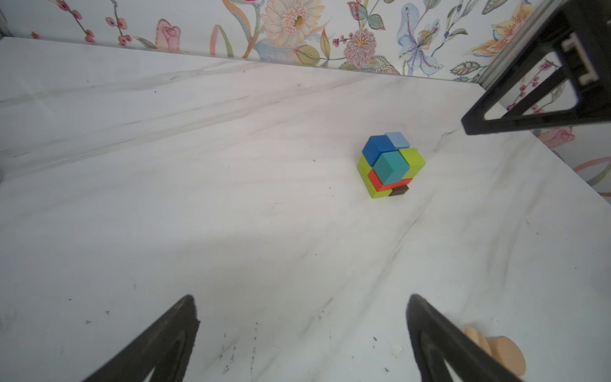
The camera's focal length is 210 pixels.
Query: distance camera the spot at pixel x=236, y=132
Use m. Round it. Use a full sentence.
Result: Measured from the camera, the spot at pixel x=236, y=132 is 0.34 meters away.
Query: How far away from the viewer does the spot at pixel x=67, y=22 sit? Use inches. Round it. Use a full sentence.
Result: In this image, the depth of the spot at pixel x=67, y=22 is roughly 15 inches.
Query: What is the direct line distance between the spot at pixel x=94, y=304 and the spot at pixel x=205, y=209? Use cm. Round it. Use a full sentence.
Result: The 3D distance between the spot at pixel x=94, y=304 and the spot at pixel x=205, y=209 comes to 12 centimeters.
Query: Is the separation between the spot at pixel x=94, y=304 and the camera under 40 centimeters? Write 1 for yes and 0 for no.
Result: 1
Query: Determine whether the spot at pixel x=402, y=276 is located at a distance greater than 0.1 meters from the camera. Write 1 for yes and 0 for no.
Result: 1
